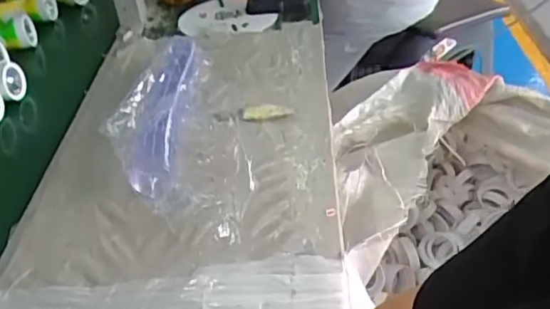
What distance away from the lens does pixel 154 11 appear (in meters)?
0.710

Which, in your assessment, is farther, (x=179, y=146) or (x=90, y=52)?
(x=90, y=52)

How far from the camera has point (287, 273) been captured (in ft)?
1.654

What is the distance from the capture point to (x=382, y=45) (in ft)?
3.863

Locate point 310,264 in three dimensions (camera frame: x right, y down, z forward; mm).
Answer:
(32, 100, 512)

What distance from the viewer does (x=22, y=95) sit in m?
0.658

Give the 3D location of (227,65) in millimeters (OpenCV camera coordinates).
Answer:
(-57, -108, 684)

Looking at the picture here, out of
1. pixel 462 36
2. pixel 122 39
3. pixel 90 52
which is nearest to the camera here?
pixel 122 39

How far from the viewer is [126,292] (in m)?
0.489

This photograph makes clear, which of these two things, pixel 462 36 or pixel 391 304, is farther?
pixel 462 36

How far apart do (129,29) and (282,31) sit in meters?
0.190

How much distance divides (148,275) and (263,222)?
0.393 feet

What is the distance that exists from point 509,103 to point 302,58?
0.901 ft

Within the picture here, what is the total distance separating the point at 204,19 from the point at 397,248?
403 millimetres

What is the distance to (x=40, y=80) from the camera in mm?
733

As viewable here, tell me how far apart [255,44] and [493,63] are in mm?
895

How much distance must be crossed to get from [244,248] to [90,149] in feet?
0.617

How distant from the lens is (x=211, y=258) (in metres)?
0.517

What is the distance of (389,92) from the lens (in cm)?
74.0

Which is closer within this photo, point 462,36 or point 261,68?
point 261,68

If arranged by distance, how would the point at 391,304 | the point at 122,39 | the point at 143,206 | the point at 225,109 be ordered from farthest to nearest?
the point at 122,39
the point at 225,109
the point at 143,206
the point at 391,304

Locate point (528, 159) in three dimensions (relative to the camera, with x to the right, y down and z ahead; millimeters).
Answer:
(325, 7, 727)

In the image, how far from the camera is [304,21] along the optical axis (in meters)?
0.684
